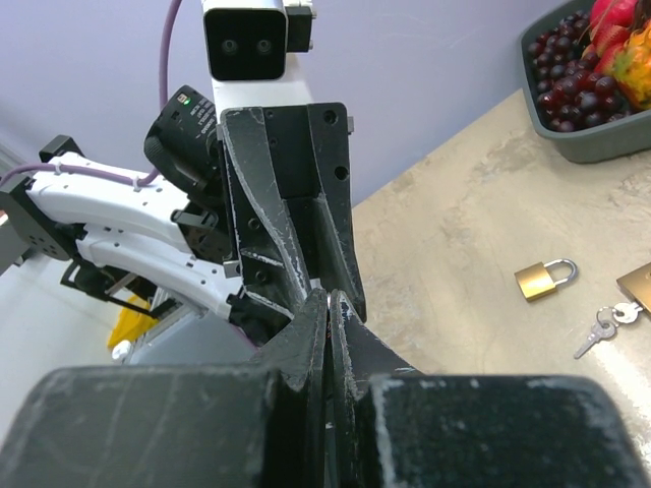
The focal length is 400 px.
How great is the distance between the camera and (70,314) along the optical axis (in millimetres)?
2679

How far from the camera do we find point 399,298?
538 mm

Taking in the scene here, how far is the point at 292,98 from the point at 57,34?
530 millimetres

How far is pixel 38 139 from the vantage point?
62.3 cm

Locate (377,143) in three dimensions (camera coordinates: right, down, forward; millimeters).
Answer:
(80, -193, 726)

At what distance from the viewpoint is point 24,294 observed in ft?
8.189

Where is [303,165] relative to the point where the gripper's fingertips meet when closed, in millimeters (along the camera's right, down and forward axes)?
(-15, -64, 69)

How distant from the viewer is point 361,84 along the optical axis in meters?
0.669

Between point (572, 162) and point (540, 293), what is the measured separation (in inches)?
7.92

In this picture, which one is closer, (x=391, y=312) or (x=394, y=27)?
(x=391, y=312)

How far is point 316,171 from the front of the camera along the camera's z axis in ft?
0.679

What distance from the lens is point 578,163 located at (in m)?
0.491

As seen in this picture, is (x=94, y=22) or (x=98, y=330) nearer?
(x=94, y=22)

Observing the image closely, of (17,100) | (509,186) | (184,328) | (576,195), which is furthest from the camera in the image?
(184,328)

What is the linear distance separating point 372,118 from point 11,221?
53.7 cm

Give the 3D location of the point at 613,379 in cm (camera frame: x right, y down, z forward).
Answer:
(23.3, 10.8, 32.8)

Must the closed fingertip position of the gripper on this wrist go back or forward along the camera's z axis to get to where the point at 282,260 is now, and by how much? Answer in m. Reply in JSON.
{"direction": "forward", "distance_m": 0.049}

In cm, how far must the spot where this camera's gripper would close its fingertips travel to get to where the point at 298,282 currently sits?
2.5

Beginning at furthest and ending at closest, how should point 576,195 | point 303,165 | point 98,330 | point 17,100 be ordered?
point 98,330 > point 17,100 > point 576,195 > point 303,165

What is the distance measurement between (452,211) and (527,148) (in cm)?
13.8

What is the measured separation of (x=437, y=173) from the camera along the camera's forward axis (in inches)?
26.04

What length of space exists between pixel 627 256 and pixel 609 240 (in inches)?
1.07

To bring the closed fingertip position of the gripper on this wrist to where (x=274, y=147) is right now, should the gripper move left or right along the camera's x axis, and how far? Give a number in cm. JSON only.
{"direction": "left", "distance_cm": 3.0}

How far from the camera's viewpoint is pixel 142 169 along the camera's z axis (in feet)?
2.196

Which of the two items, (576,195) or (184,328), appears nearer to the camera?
(576,195)

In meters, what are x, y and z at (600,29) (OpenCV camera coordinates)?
(0.353, -0.291, 0.523)

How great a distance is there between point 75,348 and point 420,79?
2816 mm
